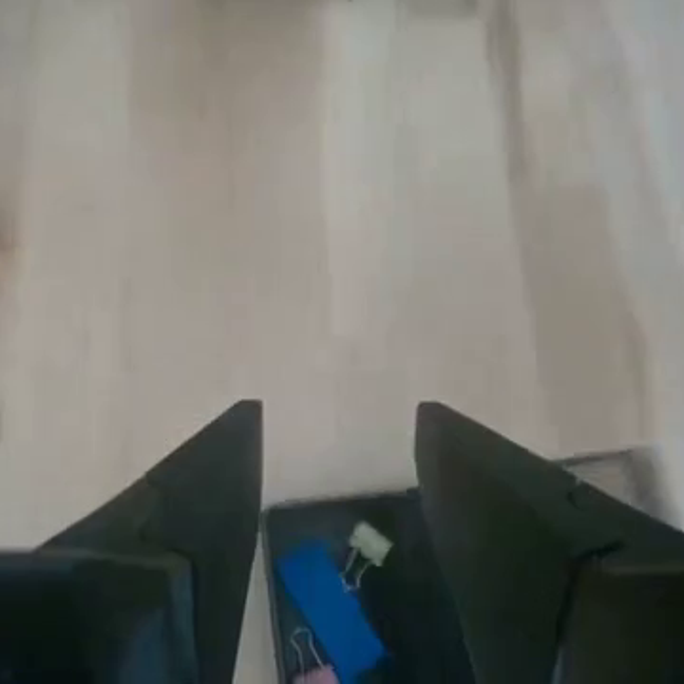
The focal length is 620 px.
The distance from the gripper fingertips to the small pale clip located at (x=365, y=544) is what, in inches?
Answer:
I'd put it at 5.7 in.
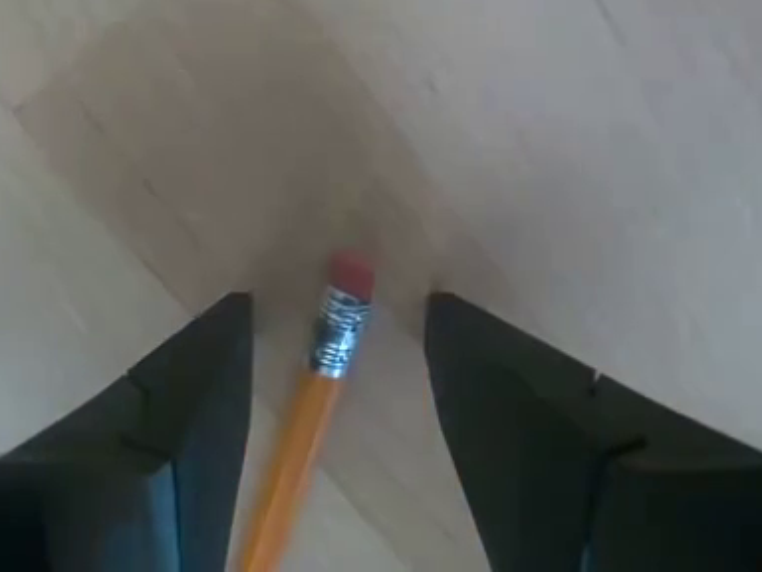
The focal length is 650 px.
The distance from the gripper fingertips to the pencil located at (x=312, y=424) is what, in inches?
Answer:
I'd put it at 0.8 in.
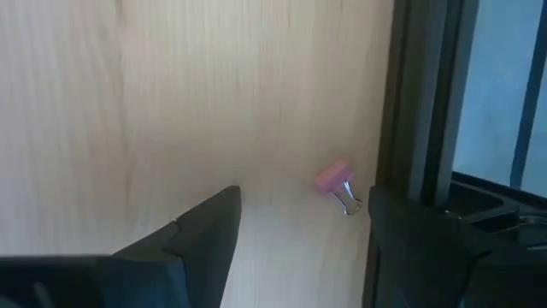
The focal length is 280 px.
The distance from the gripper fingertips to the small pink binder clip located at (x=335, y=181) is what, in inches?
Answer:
I'd put it at 0.6 in.
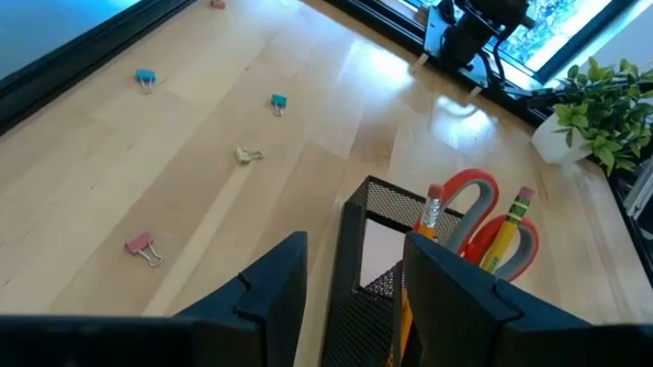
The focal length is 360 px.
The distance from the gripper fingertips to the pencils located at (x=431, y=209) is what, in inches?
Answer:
I'd put it at 3.1 in.
